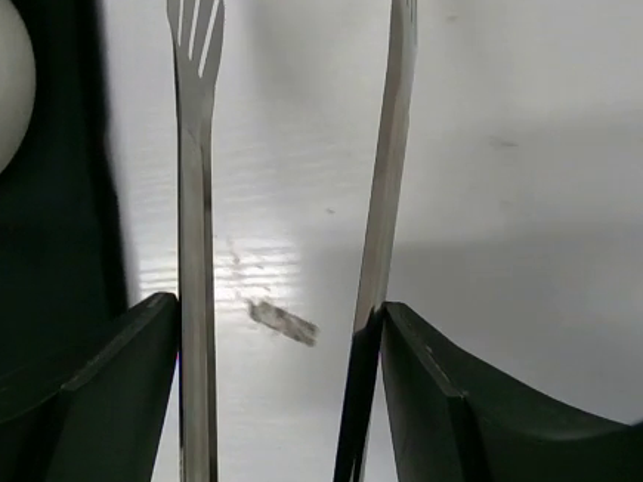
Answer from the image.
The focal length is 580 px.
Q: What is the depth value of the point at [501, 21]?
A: 23.2cm
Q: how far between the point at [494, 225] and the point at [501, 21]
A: 8.1cm
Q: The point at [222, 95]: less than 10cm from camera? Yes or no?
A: no
